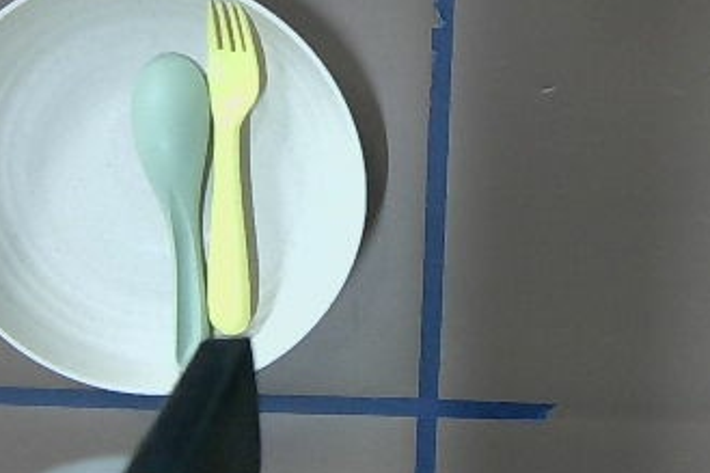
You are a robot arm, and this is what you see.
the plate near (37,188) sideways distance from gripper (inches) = left by 9
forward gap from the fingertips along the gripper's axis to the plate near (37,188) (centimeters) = 31
